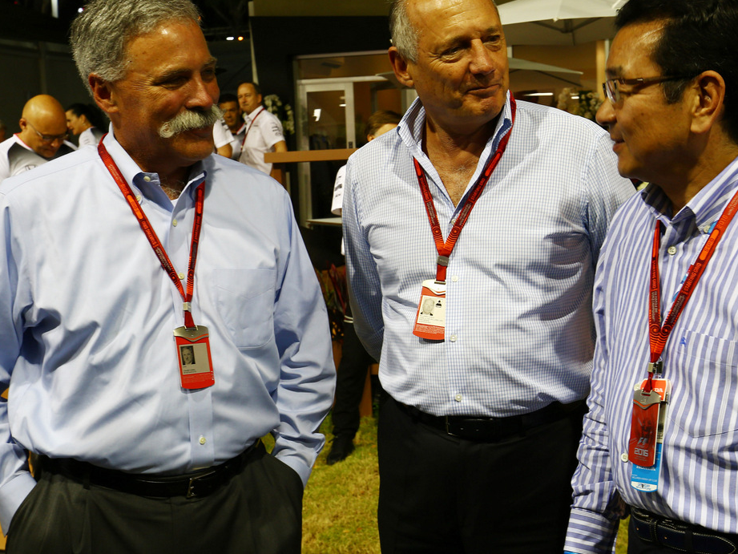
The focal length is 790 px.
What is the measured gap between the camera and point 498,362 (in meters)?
2.04

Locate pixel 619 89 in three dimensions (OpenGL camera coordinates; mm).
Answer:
(488, 365, -1519)

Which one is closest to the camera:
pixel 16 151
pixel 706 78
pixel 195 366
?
pixel 706 78

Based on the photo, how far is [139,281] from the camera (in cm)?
184

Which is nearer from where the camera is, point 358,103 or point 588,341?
point 588,341

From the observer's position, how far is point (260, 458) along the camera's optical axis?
201 centimetres

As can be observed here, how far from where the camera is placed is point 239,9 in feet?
91.2

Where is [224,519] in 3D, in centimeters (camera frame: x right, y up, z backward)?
(-34, -57, -187)

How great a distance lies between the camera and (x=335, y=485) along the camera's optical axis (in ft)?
15.3

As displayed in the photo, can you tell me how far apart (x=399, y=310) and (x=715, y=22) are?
1135 millimetres

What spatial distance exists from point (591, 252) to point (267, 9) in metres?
11.8

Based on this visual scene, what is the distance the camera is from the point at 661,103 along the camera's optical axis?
1.46m

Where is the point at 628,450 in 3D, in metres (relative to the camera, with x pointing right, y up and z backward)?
(0.50, -0.33, -1.50)

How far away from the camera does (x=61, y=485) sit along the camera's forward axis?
183cm

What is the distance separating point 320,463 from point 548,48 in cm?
922

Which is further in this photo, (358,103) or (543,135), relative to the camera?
(358,103)

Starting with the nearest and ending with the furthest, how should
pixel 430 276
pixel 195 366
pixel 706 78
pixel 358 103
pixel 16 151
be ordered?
1. pixel 706 78
2. pixel 195 366
3. pixel 430 276
4. pixel 16 151
5. pixel 358 103

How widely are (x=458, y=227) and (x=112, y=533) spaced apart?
3.72ft

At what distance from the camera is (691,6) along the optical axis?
4.68 ft

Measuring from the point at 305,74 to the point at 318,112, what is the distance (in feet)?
2.20

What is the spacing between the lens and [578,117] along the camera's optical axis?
221 centimetres

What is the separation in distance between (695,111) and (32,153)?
5135 mm

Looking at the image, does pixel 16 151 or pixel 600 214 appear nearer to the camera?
pixel 600 214
